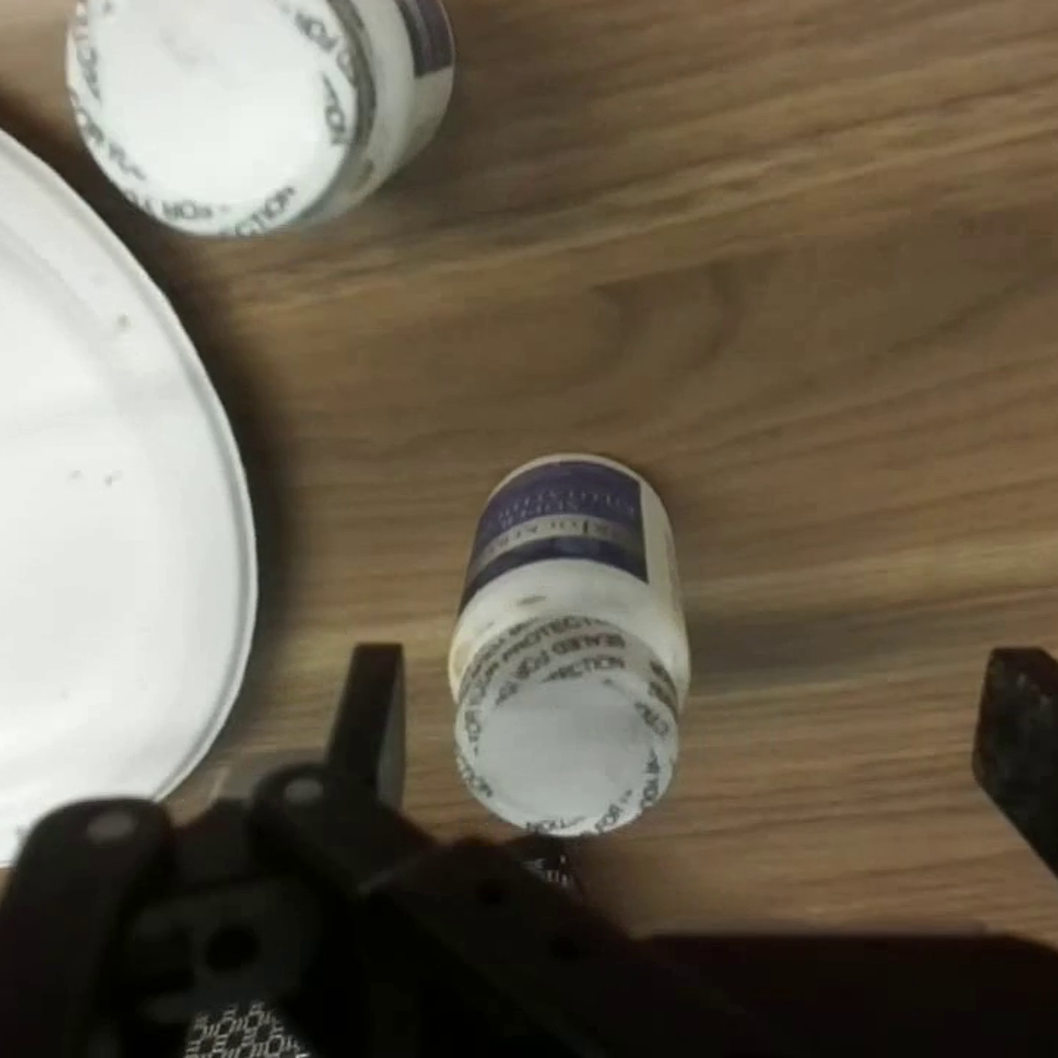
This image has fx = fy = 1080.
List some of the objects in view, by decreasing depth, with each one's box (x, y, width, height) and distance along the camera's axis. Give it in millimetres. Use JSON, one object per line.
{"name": "white pill bottle", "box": [448, 454, 243, 381], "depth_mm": 182}
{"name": "white pill bottle", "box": [68, 0, 388, 237], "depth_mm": 145}

